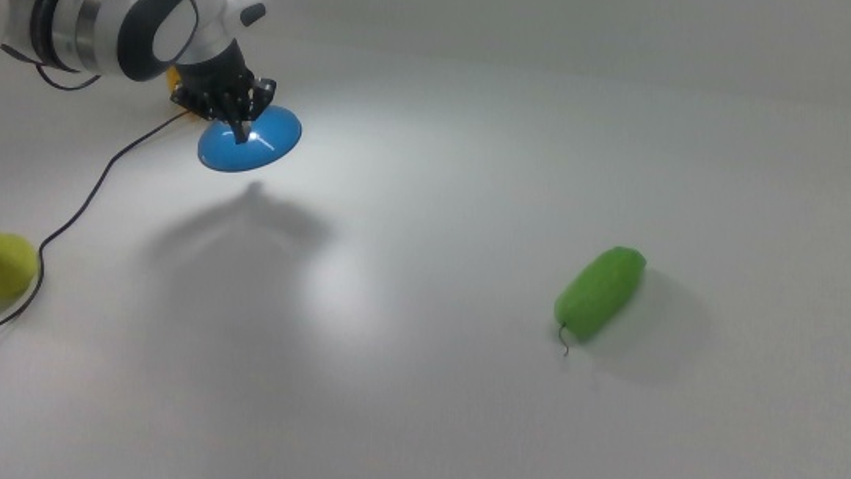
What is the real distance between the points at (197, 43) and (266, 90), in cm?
13.0
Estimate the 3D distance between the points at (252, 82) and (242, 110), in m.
0.059
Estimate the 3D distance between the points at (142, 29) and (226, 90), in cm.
22.7
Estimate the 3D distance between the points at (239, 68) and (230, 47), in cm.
3.5
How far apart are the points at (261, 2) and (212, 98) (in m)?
0.144
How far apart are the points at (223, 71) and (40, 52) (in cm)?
20.4
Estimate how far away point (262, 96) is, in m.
1.127
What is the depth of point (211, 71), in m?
1.066
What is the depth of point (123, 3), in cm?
89.8
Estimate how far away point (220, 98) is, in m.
1.138
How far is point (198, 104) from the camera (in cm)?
115.8
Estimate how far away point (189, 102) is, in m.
1.149
